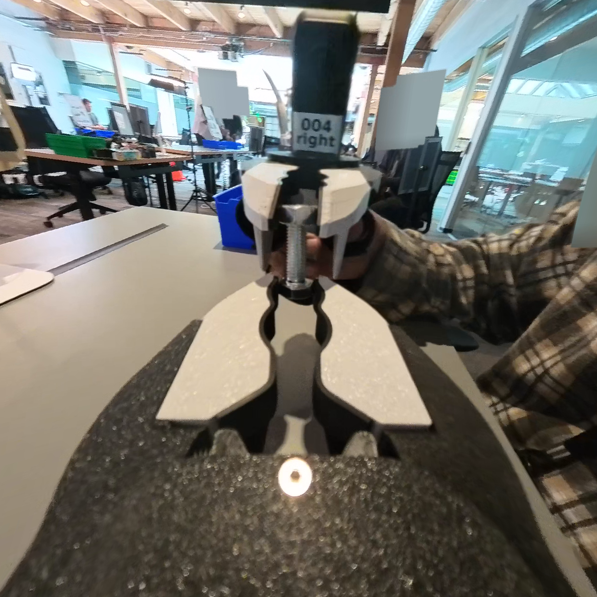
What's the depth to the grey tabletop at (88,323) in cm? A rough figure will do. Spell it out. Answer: Thirty-one centimetres.
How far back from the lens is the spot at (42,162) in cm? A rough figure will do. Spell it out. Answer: Two hundred twenty centimetres.
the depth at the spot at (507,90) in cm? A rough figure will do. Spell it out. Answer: Three hundred eighteen centimetres.
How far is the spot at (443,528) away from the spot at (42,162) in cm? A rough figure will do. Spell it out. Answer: Three hundred twenty-nine centimetres.
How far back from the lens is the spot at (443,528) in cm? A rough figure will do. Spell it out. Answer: Four centimetres.
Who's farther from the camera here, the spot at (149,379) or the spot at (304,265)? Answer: The spot at (304,265).
